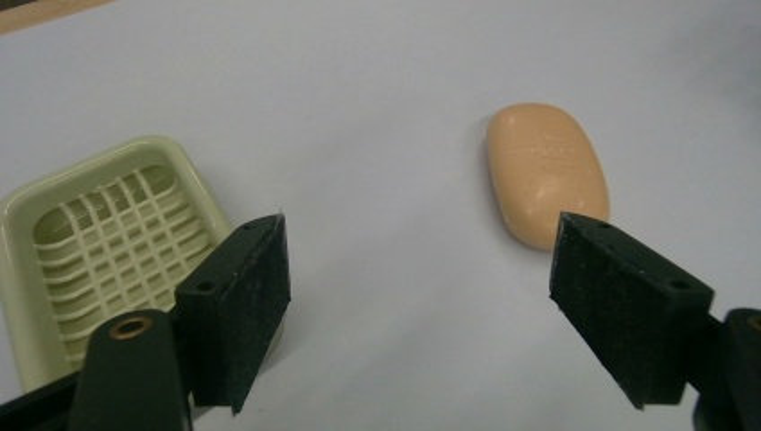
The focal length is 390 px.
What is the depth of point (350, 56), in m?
0.273
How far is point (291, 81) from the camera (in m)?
0.259
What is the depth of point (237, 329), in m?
0.071
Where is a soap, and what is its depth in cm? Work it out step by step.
Pixel: (546, 169)
Edges: (494, 190), (594, 156)
Apparent span = √((594 - 494)² + (190 - 156)²) = 106 px
Real span ≈ 5.4 cm
Depth = focal length × real span / apparent span = 390 × 5.4 / 106 = 19.9 cm
